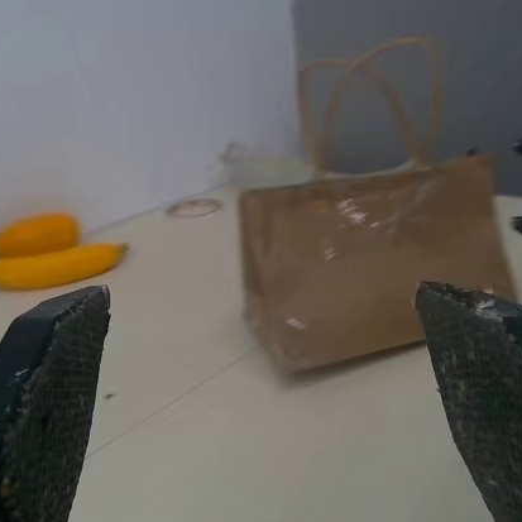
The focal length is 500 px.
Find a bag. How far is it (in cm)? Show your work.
Position in the image: (338, 252)
Opposite edges: (242, 233), (490, 169)
Size in the image = sqrt((490 - 242)**2 + (233 - 169)**2) = 256 px
Physical size ~ 19.3 cm
Distance = focal length * physical size / size in the image = 500 * 19.3 / 256 = 37.7 cm
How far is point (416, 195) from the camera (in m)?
0.366
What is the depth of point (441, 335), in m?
0.091
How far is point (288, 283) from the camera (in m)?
0.346
